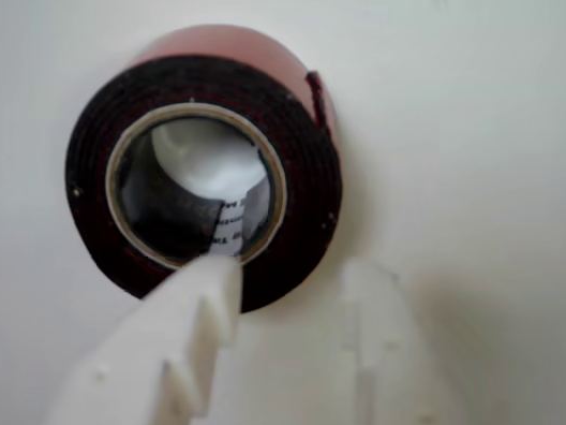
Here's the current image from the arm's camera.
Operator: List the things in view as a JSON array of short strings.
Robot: ["roll of tape", "white gripper fingers", "pale surface"]
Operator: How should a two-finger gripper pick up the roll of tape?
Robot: Grip across its wall or outer sides
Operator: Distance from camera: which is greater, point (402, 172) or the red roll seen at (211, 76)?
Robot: Point (402, 172).
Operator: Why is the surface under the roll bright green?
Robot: The surface isn't bright green; it's a pale, whitish colour.
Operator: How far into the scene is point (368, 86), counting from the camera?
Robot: 12.3 cm.
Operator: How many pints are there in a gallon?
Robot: There are 8 pints in a gallon.
